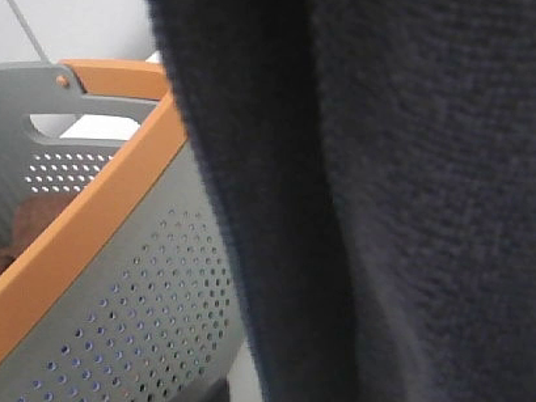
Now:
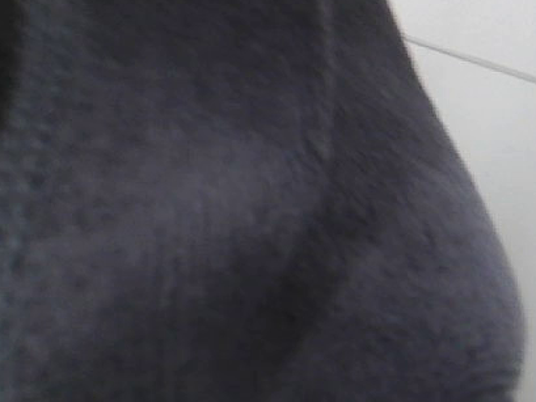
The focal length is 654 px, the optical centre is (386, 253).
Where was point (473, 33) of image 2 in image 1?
hidden
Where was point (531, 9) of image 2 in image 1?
out of view
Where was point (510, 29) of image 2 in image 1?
out of view
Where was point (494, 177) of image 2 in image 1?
out of view
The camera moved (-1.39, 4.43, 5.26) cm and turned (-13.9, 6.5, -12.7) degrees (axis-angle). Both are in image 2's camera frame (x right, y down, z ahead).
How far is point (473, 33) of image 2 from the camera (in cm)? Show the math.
Match in image 1: hidden, so can't triangulate
Depth by eye ≈ 45.6 cm
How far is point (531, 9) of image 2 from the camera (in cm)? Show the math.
Match in image 1: out of view, so can't triangulate
Depth by eye ≈ 47.1 cm
